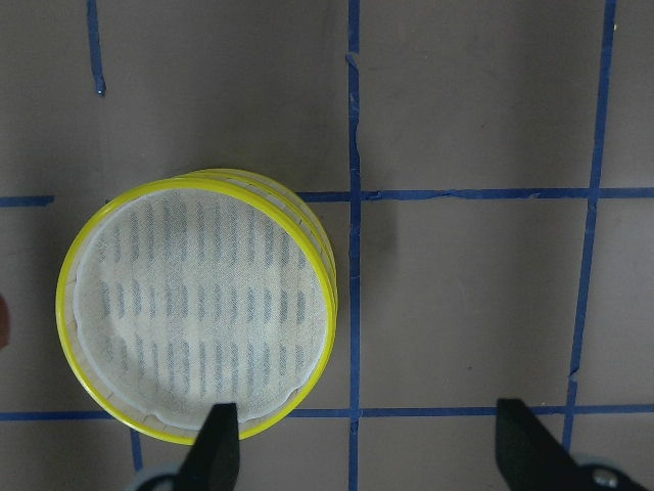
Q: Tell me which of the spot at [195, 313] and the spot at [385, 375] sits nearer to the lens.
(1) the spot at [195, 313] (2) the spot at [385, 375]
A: 1
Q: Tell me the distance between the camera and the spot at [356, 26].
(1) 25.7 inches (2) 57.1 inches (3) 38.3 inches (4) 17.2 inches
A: 4
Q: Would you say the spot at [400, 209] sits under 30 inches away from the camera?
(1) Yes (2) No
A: 1
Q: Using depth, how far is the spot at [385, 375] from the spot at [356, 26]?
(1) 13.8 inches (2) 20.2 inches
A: 1
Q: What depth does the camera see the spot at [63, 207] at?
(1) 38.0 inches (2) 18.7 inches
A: 2
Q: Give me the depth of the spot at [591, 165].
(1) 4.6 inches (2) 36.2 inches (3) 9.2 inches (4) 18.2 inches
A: 4
